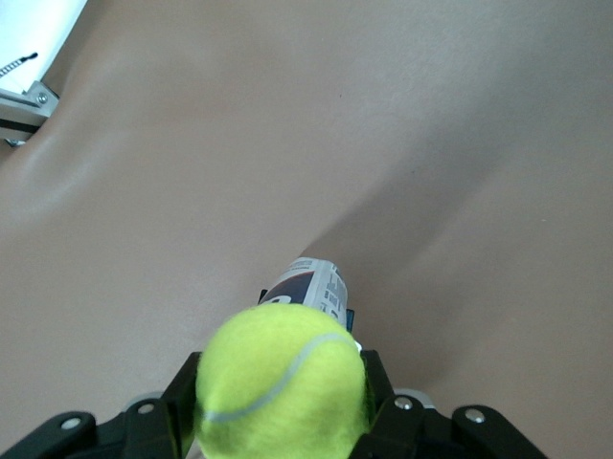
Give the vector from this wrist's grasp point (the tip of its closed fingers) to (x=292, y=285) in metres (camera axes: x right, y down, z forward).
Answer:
(-0.001, -0.019, 0.114)

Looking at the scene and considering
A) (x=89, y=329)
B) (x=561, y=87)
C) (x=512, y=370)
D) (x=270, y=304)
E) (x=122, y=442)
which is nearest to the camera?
(x=122, y=442)

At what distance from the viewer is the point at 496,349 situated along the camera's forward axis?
399 mm

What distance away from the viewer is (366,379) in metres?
0.13

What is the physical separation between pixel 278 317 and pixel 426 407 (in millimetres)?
55

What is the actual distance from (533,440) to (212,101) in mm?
513

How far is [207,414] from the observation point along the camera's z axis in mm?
112

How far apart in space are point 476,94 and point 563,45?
9.2cm

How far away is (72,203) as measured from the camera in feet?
1.40

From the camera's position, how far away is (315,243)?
40.7 centimetres

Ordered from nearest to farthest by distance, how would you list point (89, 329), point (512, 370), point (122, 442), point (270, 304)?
1. point (122, 442)
2. point (270, 304)
3. point (512, 370)
4. point (89, 329)

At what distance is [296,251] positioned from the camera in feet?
1.35

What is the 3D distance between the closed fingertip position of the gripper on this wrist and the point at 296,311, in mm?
43

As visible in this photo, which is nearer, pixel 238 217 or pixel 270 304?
pixel 270 304

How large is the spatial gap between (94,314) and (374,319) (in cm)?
33.2

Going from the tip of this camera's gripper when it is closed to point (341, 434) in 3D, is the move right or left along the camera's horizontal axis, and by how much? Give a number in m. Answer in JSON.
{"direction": "right", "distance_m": 0.021}

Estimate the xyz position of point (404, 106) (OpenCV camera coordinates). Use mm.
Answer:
(99, -129, 382)

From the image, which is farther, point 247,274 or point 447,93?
point 247,274

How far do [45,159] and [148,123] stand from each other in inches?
5.21

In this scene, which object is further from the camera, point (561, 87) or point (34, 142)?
point (34, 142)

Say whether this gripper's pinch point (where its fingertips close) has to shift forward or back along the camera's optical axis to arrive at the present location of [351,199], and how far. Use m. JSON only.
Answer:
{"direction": "forward", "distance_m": 0.234}

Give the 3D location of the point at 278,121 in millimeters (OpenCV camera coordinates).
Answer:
(-33, -117, 396)

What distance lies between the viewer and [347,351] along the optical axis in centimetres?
12.6

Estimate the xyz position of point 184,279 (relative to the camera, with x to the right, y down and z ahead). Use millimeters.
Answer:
(-143, 56, 426)

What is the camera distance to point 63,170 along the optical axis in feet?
1.39

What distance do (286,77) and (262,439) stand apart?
360 millimetres

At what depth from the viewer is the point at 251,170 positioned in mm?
405
